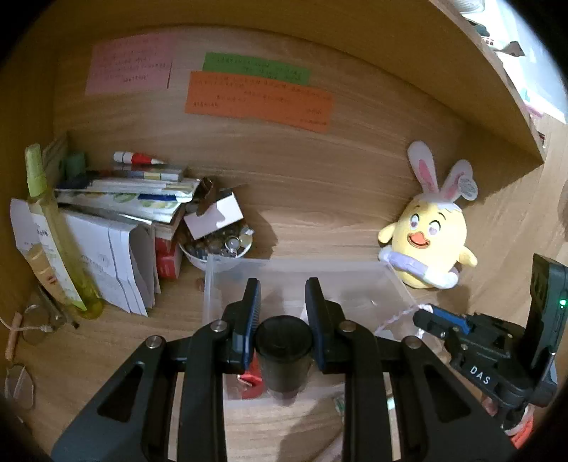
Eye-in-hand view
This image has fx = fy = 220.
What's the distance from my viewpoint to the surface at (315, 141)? 31.2 centimetres
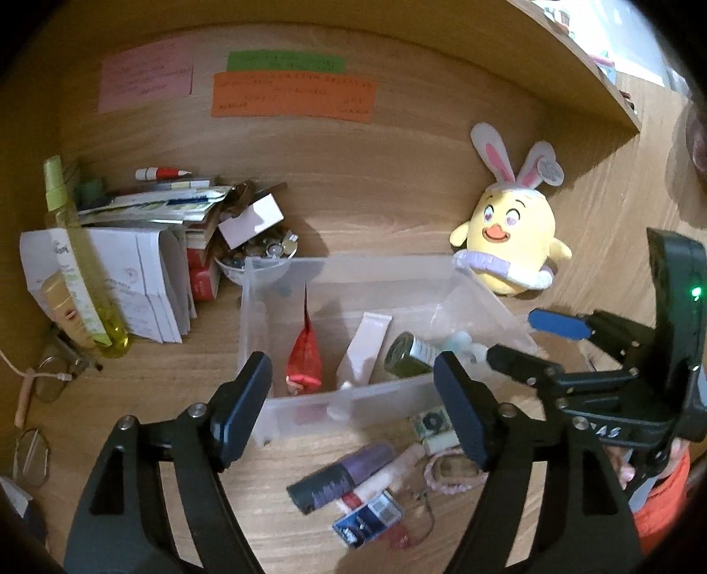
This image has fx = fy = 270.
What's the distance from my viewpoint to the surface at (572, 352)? 31.4 centimetres
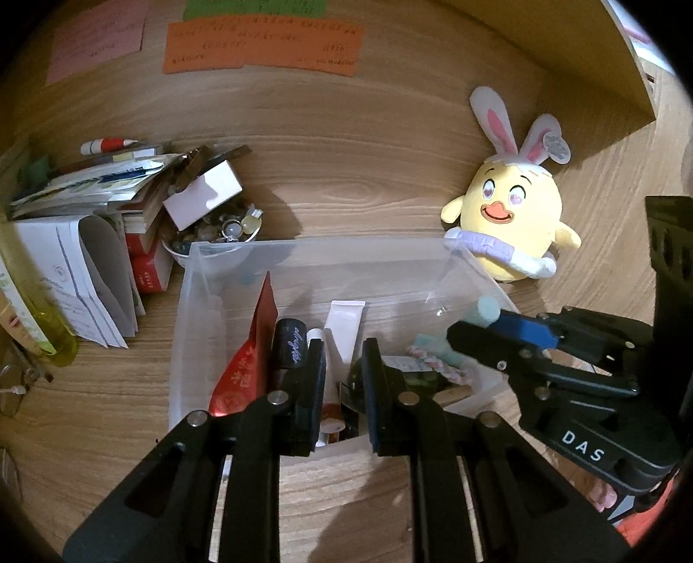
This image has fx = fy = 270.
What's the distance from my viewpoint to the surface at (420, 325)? 26.9 centimetres
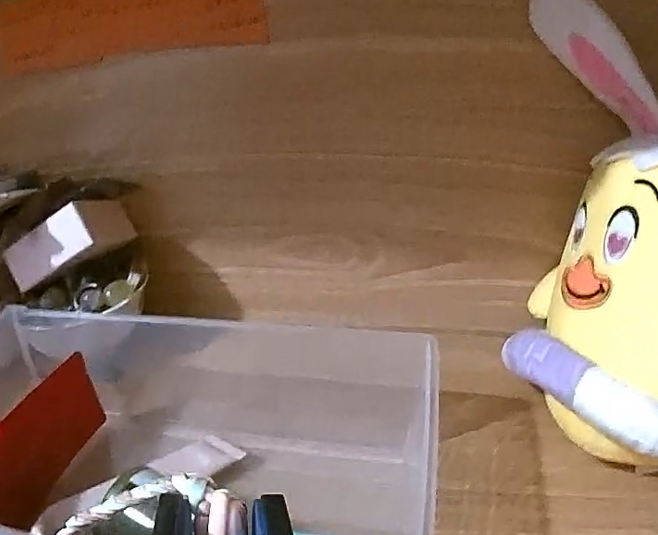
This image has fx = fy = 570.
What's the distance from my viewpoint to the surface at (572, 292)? 29.3 centimetres
